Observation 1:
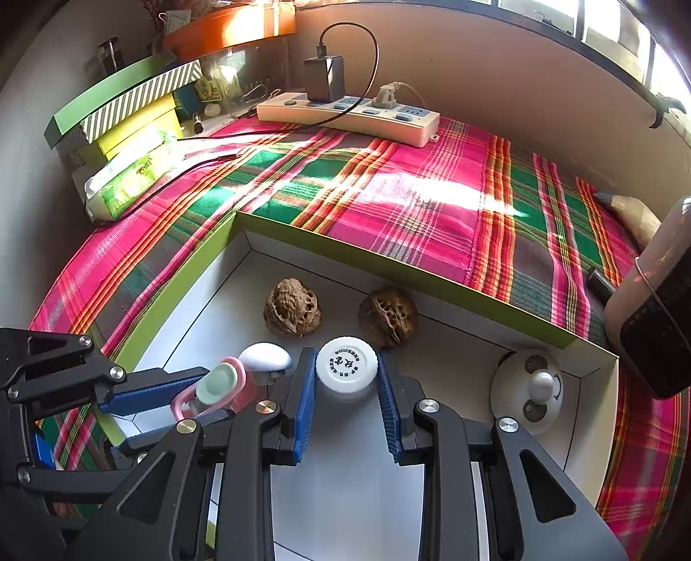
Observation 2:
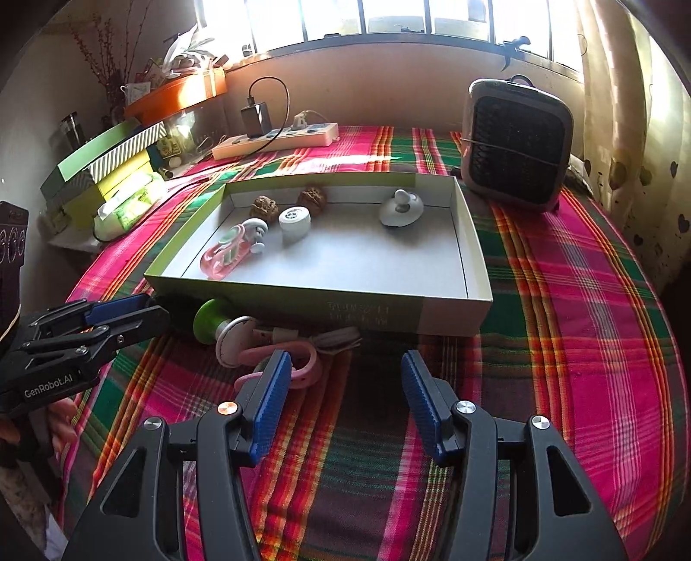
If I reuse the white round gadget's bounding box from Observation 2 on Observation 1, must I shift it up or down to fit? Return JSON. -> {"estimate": "down"}
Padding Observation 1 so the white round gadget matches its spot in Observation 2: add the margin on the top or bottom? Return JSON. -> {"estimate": "bottom"}
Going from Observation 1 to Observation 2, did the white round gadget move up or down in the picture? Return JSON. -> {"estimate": "up"}
